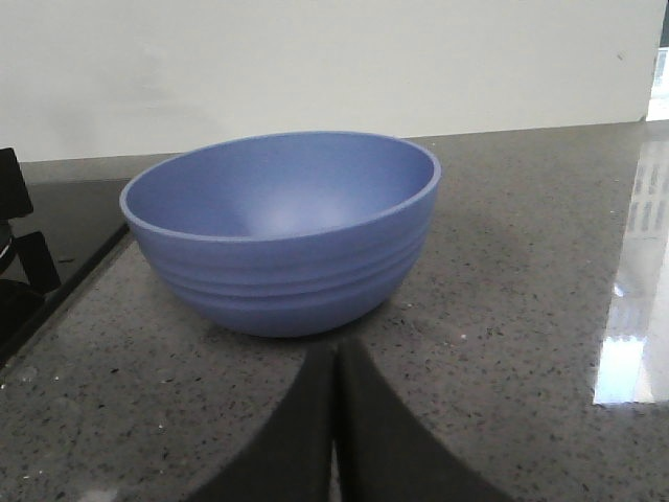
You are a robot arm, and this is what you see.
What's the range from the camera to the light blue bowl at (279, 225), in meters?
0.319 m
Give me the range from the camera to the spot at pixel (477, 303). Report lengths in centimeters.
26.4 cm
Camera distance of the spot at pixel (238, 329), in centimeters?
21.7 cm
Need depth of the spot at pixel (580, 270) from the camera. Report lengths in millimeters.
287 mm
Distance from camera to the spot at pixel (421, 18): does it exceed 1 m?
nope
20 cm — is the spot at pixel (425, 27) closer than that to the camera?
nope
